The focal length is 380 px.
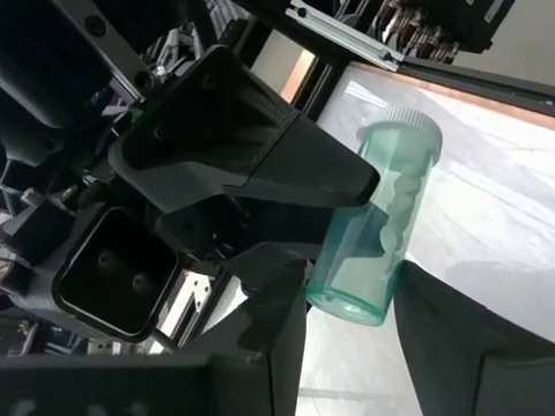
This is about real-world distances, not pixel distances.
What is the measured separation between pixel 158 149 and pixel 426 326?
9.3 centimetres

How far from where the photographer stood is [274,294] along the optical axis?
8.1cm

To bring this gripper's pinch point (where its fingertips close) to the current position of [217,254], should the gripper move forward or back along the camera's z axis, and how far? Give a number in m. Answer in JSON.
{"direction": "forward", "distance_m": 0.061}

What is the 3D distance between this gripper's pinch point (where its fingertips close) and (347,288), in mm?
14

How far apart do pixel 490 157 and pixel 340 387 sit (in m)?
0.228

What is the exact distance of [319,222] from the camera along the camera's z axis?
0.468 feet

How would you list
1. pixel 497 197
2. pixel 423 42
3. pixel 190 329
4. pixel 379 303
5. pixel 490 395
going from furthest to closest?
pixel 190 329
pixel 423 42
pixel 497 197
pixel 379 303
pixel 490 395

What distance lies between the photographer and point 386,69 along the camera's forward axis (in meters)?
0.413

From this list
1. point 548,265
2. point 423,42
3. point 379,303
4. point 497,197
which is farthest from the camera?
point 423,42

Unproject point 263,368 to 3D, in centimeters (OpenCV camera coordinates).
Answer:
(-0.2, 2.3, 5.4)

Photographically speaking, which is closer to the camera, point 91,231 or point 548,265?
point 91,231

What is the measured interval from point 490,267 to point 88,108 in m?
0.243

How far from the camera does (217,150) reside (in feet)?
0.398

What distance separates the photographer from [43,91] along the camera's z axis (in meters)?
0.123

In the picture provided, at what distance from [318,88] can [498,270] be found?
0.351 metres

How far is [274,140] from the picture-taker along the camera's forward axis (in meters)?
0.118

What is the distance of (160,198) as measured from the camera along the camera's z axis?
13.0 cm

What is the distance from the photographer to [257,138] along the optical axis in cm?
12.0

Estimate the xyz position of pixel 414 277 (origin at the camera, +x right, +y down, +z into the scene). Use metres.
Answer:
(0.033, 0.017, 0.088)

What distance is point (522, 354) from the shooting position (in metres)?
0.053

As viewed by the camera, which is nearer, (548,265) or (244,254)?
(244,254)

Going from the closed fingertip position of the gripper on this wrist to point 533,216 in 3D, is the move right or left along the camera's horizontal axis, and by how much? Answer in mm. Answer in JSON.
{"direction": "right", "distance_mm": 142}

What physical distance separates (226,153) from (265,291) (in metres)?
0.053

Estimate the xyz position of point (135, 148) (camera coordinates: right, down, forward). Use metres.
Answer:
(-0.044, -0.018, 0.121)

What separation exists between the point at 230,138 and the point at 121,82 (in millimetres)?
43

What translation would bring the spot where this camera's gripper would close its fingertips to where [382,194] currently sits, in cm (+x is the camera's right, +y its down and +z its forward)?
(0.8, -2.4, -0.2)

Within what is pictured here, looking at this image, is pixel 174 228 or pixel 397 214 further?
pixel 174 228
